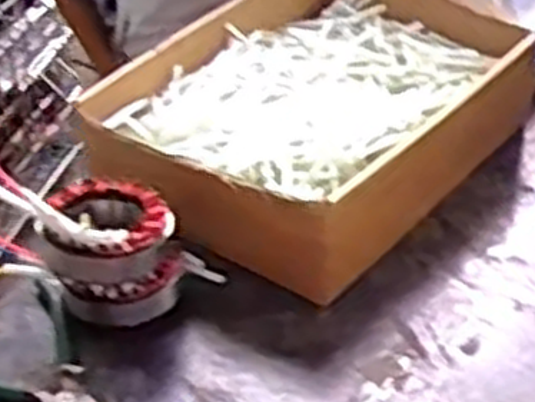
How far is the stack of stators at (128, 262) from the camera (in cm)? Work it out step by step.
Edges: (36, 250), (182, 250)
Real span ≈ 10.2 cm
Span in the image = 182 − 36 = 146 px
Focal length ≈ 1040 px
Distance from the camera = focal length × real span ÷ span in the image = 1040 × 10.2 ÷ 146 = 72.7 cm
